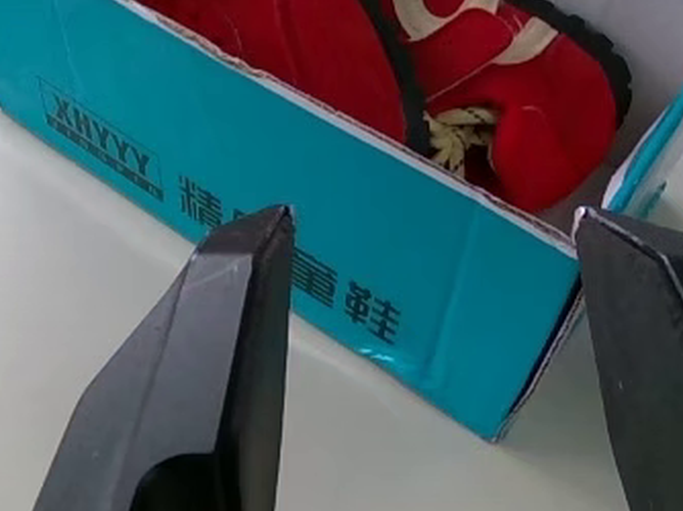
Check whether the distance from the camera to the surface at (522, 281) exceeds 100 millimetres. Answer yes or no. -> yes
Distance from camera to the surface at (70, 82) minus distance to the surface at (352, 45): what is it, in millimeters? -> 33
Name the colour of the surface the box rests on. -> Off-white
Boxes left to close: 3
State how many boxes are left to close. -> 3 boxes
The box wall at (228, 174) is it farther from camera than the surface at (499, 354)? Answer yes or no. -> yes
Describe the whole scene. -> An open teal cardboard box with dark printed lettering sits at an angle on a pale surface, with red shoes inside it. Two dark gripper fingers reach in from the bottom and right, close to the side and corner of the box.
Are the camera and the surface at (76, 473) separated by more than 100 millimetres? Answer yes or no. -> no
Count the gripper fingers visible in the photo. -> There are two gripper fingers visible.
